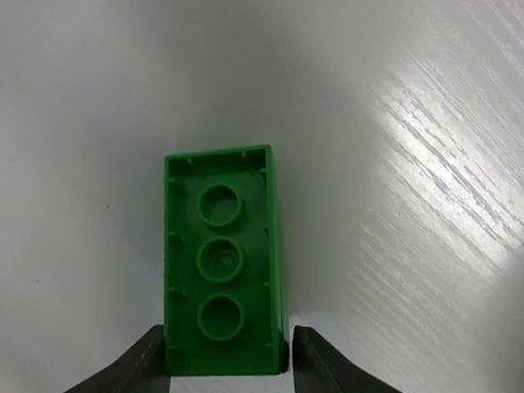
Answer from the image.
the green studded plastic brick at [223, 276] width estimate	0.03 metres
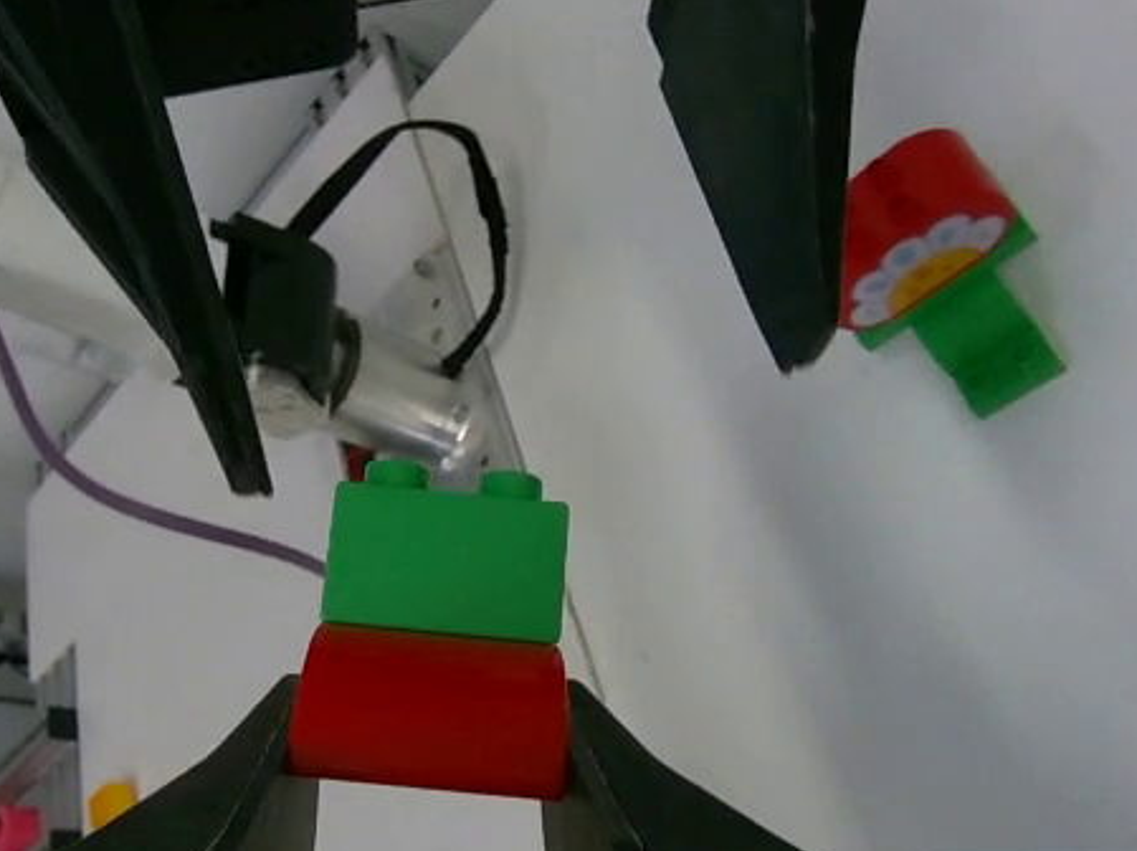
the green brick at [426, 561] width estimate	0.02 metres
